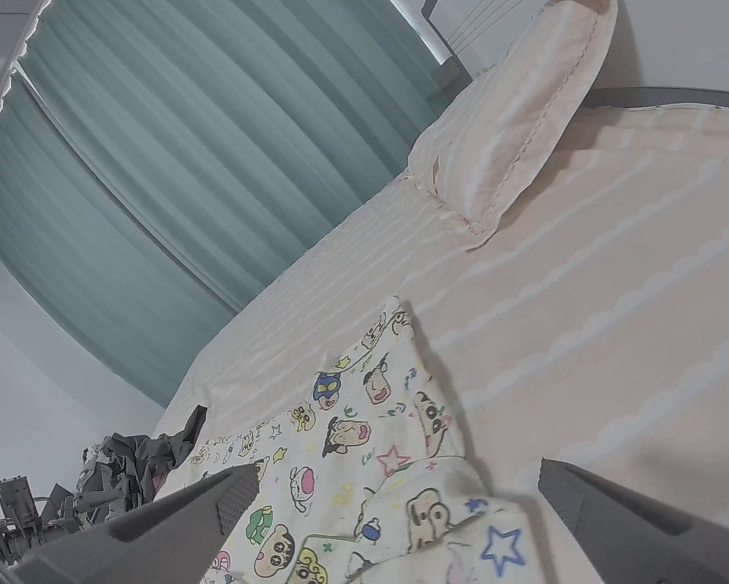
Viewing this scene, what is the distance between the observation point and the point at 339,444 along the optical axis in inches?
10.72

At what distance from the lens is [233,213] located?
1587mm

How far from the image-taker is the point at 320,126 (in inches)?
54.23

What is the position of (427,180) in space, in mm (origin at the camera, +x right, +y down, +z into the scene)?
(131, -240, 612)

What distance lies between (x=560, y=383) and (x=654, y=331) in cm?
7.5

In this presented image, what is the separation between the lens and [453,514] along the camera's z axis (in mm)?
132

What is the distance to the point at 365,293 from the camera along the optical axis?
0.513 meters

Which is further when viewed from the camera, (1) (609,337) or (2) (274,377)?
(2) (274,377)

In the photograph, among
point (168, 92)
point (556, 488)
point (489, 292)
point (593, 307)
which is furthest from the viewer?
point (168, 92)

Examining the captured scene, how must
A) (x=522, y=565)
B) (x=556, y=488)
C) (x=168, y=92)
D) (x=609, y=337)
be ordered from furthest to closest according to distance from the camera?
(x=168, y=92), (x=609, y=337), (x=522, y=565), (x=556, y=488)

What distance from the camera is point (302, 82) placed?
127.5cm

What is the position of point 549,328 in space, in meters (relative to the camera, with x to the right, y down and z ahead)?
(0.147, 0.027, 0.211)

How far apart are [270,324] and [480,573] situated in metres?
0.831

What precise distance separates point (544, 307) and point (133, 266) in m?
2.259

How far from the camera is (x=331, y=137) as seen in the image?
1403 millimetres

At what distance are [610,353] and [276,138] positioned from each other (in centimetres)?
160.4

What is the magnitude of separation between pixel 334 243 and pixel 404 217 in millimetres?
422

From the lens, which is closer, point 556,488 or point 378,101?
point 556,488

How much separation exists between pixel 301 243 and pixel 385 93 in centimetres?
89.2

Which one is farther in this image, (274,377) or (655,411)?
(274,377)

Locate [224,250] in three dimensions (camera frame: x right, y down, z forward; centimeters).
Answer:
(-82.3, -25.1, 169.3)

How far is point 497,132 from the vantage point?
1.204 feet

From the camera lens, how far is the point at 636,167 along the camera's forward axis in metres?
0.250
